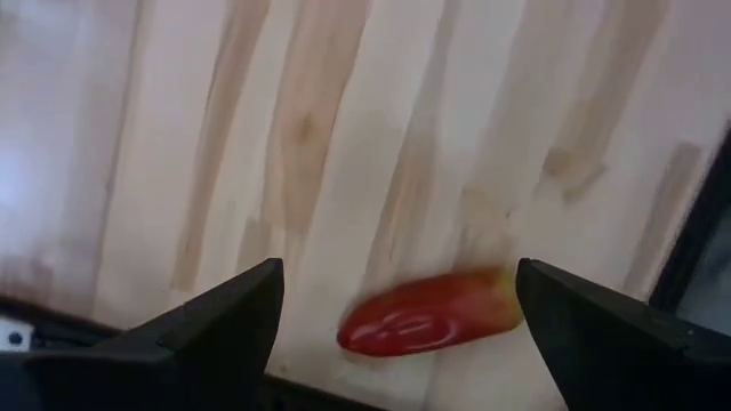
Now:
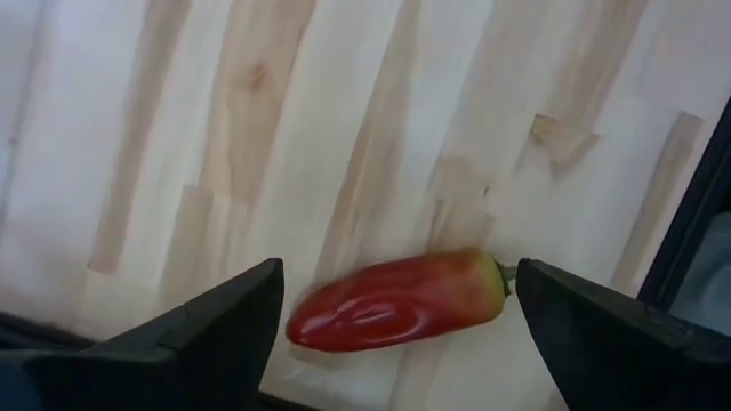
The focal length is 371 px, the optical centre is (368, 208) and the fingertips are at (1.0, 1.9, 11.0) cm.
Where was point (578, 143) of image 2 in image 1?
[588, 173]
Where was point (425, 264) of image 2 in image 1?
[454, 280]
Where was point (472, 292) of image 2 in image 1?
[495, 305]
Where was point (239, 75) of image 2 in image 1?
[290, 129]
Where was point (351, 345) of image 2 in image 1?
[395, 351]
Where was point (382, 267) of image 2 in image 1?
[417, 284]
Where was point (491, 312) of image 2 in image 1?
[511, 321]
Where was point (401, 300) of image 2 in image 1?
[436, 313]
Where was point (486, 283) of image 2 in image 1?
[506, 296]
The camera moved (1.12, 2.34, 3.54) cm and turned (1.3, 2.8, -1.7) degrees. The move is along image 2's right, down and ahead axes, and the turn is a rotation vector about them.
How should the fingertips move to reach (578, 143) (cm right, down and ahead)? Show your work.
In image 1: (588, 173)
Lens distortion: small
Without the rotation = (588, 173) rotated by (-1.3, -2.8, 1.7) degrees = (565, 188)
Disparity in y = 188 - 143 = 45 px
Pixels from centre = 188 - 208 = -20 px
Depth = (focal length · move down - pixels from centre · move ahead) / disparity = (371 · 2.34 - (-20) · 3.54) / 45 = (868.14 - (-70.8)) / 45 = 938.94 / 45 = 20.9 cm
Right of the camera = (x - centre x) · depth / focal length = (578 - 368) · 20.9 / 371 = 11.8 cm
Down from the camera = (y - centre y) · depth / focal length = (143 - 208) · 20.9 / 371 = -3.7 cm
From the fingertips = (right, down, depth) - fingertips = (11.8, -3.7, 20.9) - (1.0, 1.9, 11.0) = (10.8, -5.6, 9.9) cm
Between the fingers? no
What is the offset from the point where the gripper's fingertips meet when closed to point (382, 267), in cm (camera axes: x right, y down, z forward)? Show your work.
In image 1: (417, 284)
Lens distortion: small
Without the rotation = (417, 284) rotated by (-1.3, -2.8, 1.7) degrees = (396, 294)
Disparity in y = 294 - 267 = 27 px
Pixels from centre = 294 - 208 = 86 px
Depth = (focal length · move down - pixels from centre · move ahead) / disparity = (371 · 2.34 - 86 · 3.54) / 27 = (868.14 - 304.44) / 27 = 563.7 / 27 = 20.9 cm
Right of the camera = (x - centre x) · depth / focal length = (382 - 368) · 20.9 / 371 = 0.8 cm
Down from the camera = (y - centre y) · depth / focal length = (267 - 208) · 20.9 / 371 = 3.3 cm
From the fingertips = (right, down, depth) - fingertips = (0.8, 3.3, 20.9) - (1.0, 1.9, 11.0) = (-0.2, 1.4, 9.9) cm
Between the fingers? no
